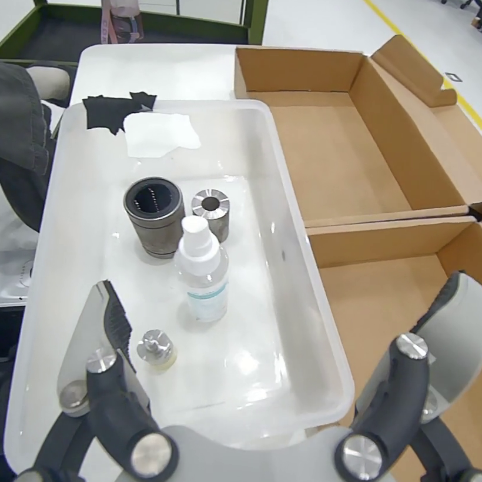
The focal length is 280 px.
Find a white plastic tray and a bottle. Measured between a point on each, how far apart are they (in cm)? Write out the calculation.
White plastic tray: pixel (267, 370), depth ≈ 26.6 cm
Bottle: pixel (201, 260), depth ≈ 18.8 cm
Gap in the image plane ≈ 11.2 cm
Depth gap = 26.6 - 18.8 = 7.8 cm
Straight-line distance = sqrt(gap in the image plane^2 + depth gap^2) = sqrt(11.2^2 + 7.8^2) = 13.6 cm
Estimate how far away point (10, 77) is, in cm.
44.0
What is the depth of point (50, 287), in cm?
19.7
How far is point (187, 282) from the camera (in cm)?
20.4
